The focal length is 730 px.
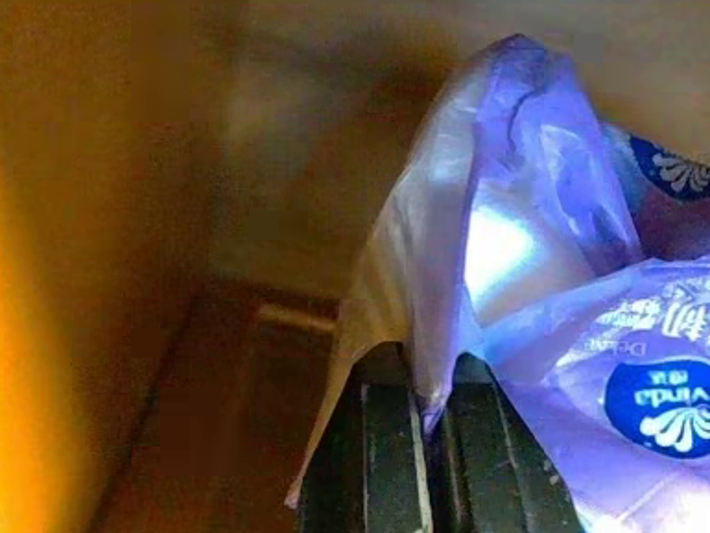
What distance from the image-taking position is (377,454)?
7.8cm

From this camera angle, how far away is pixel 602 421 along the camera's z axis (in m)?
0.111

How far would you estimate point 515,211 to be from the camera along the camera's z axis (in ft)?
0.411

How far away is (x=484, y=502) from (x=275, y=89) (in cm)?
20.6

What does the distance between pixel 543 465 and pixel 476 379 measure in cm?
1.7

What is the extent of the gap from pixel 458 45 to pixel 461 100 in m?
0.130

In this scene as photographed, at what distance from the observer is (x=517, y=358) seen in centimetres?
11.4

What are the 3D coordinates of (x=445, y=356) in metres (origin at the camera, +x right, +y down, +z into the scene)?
(0.012, 0.012, 0.093)

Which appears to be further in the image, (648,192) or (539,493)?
(648,192)

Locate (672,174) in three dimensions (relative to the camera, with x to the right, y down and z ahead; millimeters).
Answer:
(71, -21, 164)

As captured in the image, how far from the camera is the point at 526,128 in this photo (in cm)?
13.2

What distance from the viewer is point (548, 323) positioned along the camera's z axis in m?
0.115

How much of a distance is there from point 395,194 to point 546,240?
0.027 metres

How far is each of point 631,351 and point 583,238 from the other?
0.080 feet

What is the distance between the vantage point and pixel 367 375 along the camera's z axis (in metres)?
0.094

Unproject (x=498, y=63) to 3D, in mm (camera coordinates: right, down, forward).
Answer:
(27, -38, 139)

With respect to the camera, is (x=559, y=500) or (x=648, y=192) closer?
(x=559, y=500)

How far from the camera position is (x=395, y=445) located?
3.14 inches

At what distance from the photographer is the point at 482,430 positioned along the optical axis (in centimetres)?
8.2

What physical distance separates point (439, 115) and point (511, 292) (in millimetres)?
34
